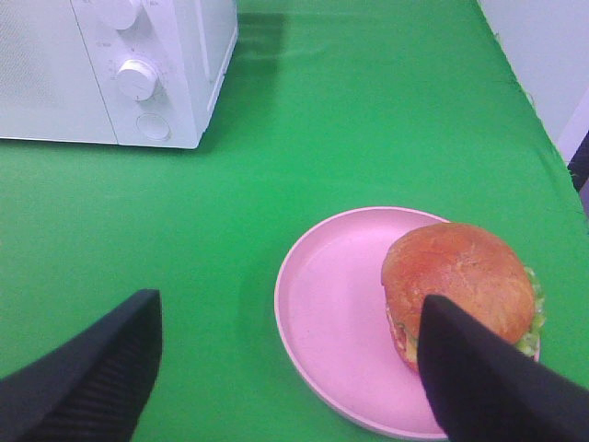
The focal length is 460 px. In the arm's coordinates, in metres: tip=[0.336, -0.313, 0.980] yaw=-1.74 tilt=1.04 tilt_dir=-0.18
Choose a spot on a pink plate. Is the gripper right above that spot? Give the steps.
Pink plate: at (330, 304)
Spot straight below the gripper: below the image
Offset right in the image ~ 0.042 m
Offset up in the image ~ 0.133 m
Image right, in the arm's axes = (cos(yaw), sin(yaw)) = (cos(-1.74), sin(-1.74)) = (-0.168, -0.986)
Image up, in the arm's axes = (-sin(yaw), cos(yaw)) = (0.986, -0.168)
Move = offset right * image right + offset up * image up = 0.042 * (-0.168, -0.986) + 0.133 * (0.986, -0.168) = (0.124, -0.064) m
Goal = tip + move = (0.336, -0.313) + (0.124, -0.064) = (0.460, -0.377) m
Length of the move = sqrt(0.124**2 + (-0.064)**2) = 0.140 m
Lined up (within 0.02 m)? 0.140 >= 0.02, so no
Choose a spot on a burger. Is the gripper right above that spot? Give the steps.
Burger: at (456, 275)
Spot straight below the gripper: below the image
Offset right in the image ~ 0.112 m
Offset up in the image ~ 0.100 m
Image right, in the arm's axes = (cos(yaw), sin(yaw)) = (cos(-1.74), sin(-1.74)) = (-0.168, -0.986)
Image up, in the arm's axes = (-sin(yaw), cos(yaw)) = (0.986, -0.168)
Move = offset right * image right + offset up * image up = 0.112 * (-0.168, -0.986) + 0.100 * (0.986, -0.168) = (0.080, -0.127) m
Goal = tip + move = (0.336, -0.313) + (0.080, -0.127) = (0.416, -0.440) m
Length of the move = sqrt(0.080**2 + (-0.127)**2) = 0.150 m
Lined up (within 0.02 m)? 0.150 >= 0.02, so no
